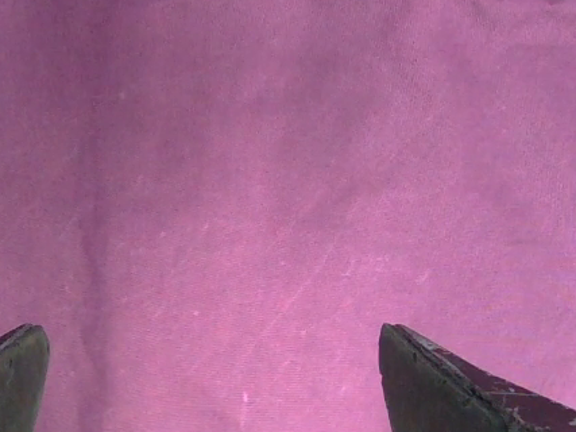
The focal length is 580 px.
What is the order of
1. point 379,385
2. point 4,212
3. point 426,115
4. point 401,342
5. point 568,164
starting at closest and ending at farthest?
point 401,342 → point 4,212 → point 426,115 → point 568,164 → point 379,385

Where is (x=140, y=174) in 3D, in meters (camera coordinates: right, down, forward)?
(-0.055, -0.015, 0.212)

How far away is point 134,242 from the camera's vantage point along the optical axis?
8.73 inches

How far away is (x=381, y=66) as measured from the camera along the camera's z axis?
0.217 m

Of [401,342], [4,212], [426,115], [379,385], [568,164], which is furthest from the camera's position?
[379,385]

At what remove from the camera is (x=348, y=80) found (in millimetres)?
216

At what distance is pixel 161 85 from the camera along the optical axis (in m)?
0.202

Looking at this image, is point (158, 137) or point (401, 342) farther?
point (158, 137)

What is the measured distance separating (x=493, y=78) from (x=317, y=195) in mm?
76

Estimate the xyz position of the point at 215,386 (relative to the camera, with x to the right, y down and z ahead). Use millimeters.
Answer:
(-33, 76, 255)

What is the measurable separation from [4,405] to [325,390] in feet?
0.588

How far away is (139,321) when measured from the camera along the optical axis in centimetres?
23.5

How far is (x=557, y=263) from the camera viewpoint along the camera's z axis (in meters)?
0.266

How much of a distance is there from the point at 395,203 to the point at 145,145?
0.101 meters

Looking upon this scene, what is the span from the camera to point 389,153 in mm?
230

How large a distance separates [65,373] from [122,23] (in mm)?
144

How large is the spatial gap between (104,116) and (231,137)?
0.151ft

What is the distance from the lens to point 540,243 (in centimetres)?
26.0

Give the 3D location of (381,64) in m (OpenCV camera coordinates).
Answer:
(0.032, -0.053, 0.216)

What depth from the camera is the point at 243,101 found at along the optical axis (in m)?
0.211

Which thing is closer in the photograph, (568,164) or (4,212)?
(4,212)

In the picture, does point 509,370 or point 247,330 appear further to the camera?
point 509,370

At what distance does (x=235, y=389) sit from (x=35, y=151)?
13.4 centimetres
